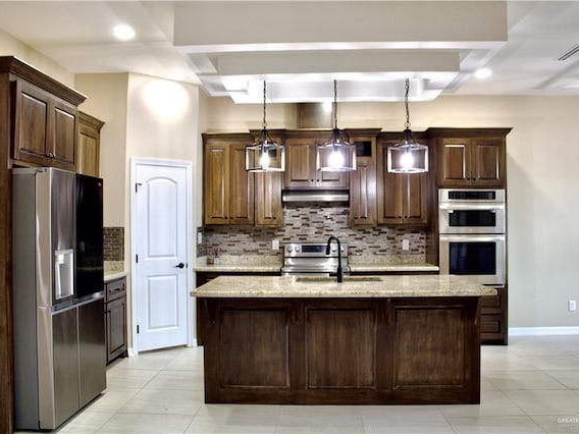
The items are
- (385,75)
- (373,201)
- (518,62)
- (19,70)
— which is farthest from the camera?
(373,201)

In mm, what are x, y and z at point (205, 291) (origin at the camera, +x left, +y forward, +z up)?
(606, 3221, -539)

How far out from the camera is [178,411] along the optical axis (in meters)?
3.42

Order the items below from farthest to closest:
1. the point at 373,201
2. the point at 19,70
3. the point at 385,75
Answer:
the point at 373,201 > the point at 385,75 > the point at 19,70

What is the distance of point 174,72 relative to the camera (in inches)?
196

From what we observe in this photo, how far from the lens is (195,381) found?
407cm

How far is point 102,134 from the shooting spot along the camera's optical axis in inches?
193

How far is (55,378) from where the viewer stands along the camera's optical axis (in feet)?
9.97

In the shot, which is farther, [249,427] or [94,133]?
[94,133]

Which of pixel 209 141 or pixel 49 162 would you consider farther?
pixel 209 141

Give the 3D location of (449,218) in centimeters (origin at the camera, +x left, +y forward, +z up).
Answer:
(-187, 525, -2)

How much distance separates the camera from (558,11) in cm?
351

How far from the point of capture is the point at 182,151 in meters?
5.30

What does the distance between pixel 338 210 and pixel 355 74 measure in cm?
226

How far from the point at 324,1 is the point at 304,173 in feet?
7.81

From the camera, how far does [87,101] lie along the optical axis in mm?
4953

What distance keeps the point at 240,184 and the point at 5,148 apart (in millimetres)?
2879

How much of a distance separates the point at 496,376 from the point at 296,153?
324 centimetres

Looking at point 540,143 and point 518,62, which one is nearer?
point 518,62

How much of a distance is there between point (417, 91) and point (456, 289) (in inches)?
84.5

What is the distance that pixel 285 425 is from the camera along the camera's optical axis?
3.14 m

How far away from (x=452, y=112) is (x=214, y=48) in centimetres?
360

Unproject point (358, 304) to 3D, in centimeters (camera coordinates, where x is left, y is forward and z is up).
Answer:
(-53, 344, -67)
